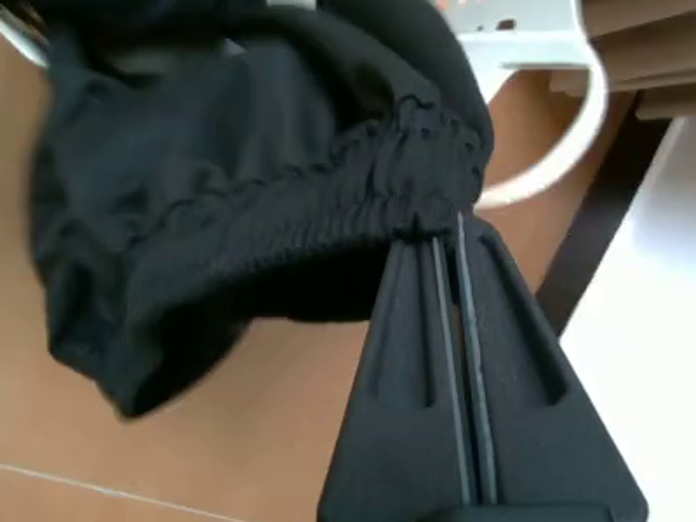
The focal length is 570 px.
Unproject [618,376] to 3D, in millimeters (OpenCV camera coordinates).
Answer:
(326, 139, 649)

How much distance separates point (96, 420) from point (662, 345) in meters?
0.64

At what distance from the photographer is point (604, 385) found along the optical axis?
662 mm

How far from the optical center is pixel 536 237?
2.667 ft

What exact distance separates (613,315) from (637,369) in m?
0.09

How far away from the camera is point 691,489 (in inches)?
20.58

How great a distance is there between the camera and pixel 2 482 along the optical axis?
618 millimetres

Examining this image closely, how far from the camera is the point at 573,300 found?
754 millimetres

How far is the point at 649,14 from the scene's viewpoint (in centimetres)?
53.8

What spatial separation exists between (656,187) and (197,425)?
2.175 ft

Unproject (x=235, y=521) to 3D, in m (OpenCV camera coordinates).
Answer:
(-0.137, 0.323, 0.716)

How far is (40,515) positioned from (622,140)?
887mm

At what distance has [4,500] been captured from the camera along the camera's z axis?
62.2cm

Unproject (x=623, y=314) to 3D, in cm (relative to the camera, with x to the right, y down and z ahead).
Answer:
(34.9, 6.7, 68.0)

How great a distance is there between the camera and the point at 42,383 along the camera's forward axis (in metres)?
0.62

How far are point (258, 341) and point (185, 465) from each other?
167 mm

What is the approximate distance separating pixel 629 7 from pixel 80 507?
798 mm

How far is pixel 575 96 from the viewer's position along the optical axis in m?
0.78
